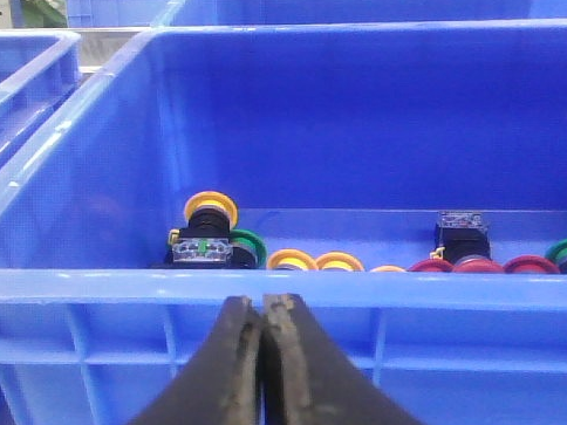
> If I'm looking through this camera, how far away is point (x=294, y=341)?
That's 0.102 meters.
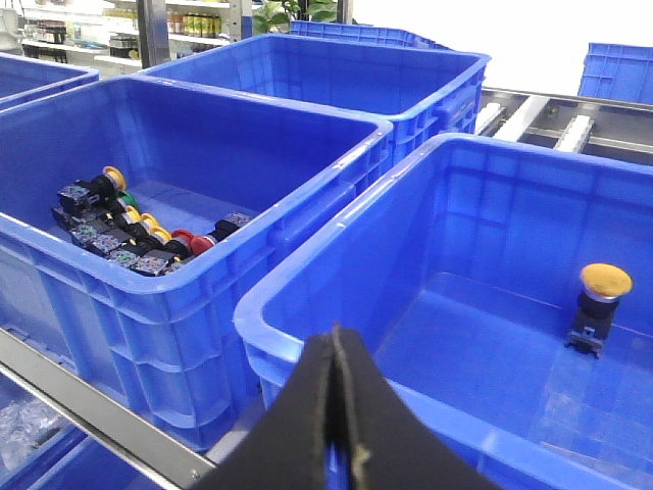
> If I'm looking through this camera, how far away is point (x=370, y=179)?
That's 0.493 meters.
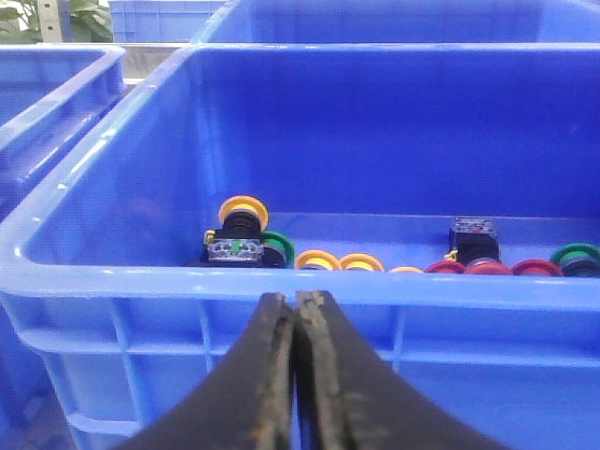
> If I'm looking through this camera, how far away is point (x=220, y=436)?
That's 0.067 meters.
